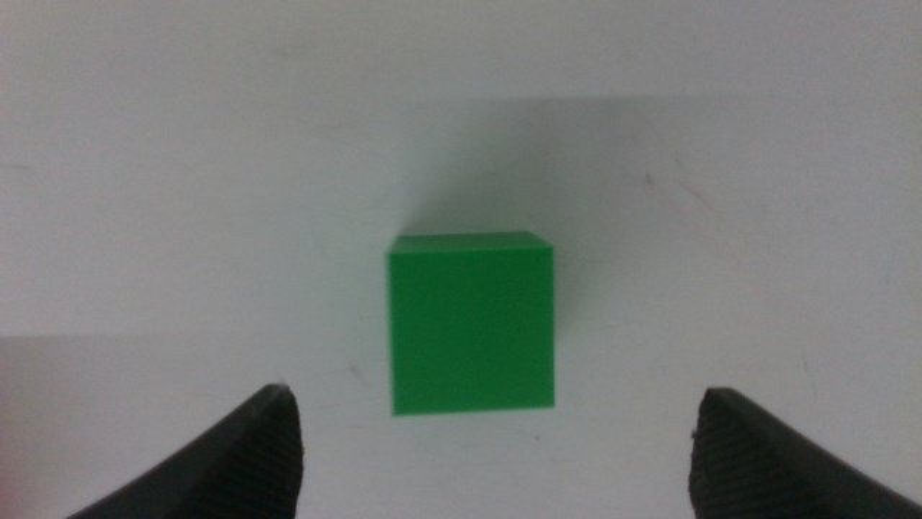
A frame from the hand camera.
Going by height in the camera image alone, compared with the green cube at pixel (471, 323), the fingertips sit lower.
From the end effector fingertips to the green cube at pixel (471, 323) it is 81 mm.
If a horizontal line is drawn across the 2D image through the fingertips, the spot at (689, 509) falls below it.
